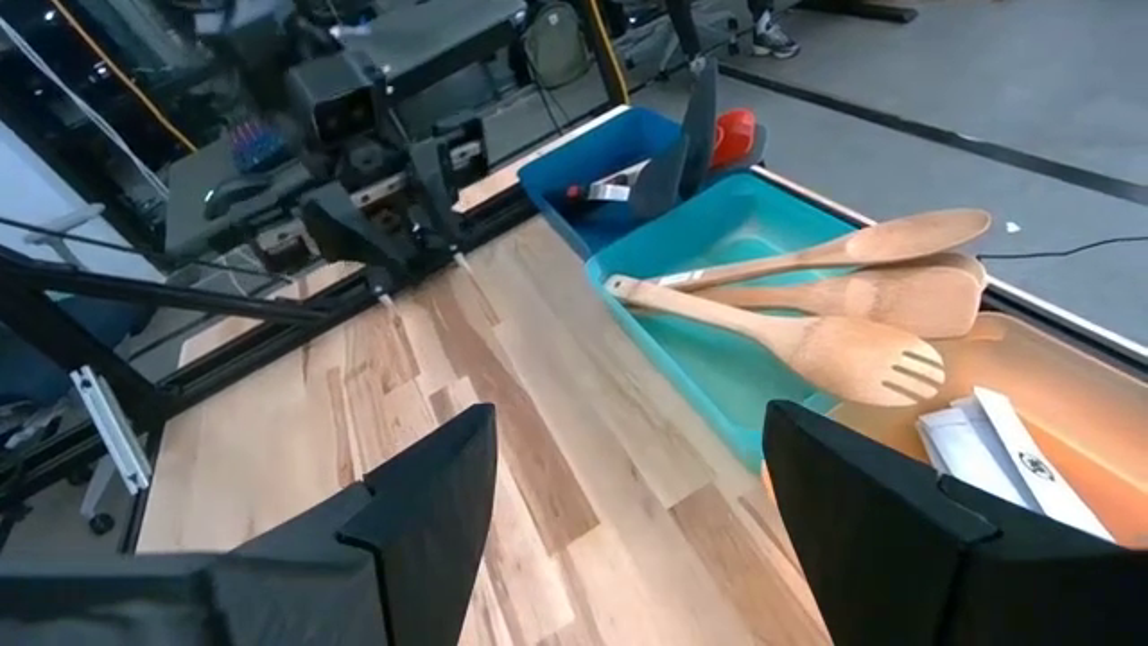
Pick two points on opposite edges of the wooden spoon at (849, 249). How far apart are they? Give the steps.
True size ≈ 23.5 cm
Edges: (668, 286), (989, 221)
Size in the image = sqrt((989 - 668)^2 + (286 - 221)^2) = 328 px
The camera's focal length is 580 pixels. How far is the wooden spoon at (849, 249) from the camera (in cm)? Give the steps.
Distance = focal length * true size / size in the image = 580 * 23.5 / 328 = 41.6 cm
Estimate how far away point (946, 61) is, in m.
2.24
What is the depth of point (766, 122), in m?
2.36
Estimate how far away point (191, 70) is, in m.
2.96
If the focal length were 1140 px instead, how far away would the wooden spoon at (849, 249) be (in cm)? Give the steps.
Distance = focal length * true size / size in the image = 1140 * 23.5 / 328 = 81.7 cm
